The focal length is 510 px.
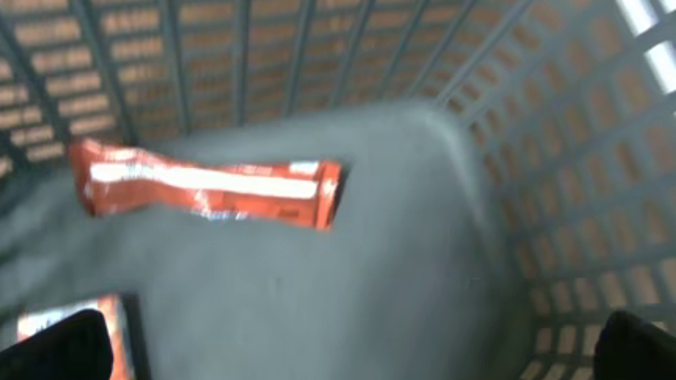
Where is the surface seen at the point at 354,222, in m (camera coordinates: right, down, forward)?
(0.013, 0.024, 0.386)

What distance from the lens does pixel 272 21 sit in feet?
0.885

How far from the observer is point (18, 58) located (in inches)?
9.45

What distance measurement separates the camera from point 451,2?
0.980ft

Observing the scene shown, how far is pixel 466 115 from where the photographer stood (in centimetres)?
39.9

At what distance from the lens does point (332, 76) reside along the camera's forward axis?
345 mm

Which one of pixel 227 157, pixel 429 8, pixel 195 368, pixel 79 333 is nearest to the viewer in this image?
pixel 79 333

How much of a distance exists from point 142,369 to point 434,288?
206 mm

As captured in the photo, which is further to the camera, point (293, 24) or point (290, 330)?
point (290, 330)

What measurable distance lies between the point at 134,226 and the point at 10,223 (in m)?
0.076

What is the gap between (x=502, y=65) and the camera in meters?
0.342

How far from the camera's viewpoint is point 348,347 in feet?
1.178

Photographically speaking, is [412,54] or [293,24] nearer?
[293,24]

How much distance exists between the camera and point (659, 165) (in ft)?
0.871

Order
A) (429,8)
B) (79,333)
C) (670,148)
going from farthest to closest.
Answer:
(429,8)
(670,148)
(79,333)

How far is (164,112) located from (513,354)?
29.8 centimetres

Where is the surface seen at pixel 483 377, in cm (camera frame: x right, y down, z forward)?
(10.4, 13.4, 37.0)

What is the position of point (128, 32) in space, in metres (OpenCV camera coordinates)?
(-0.102, -0.077, 0.246)

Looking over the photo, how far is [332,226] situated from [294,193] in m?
0.047

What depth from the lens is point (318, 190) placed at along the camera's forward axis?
0.359 m

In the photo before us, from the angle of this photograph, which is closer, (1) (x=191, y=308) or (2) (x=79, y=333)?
(2) (x=79, y=333)

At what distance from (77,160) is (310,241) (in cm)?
16.3

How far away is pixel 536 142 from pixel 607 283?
10.0 cm
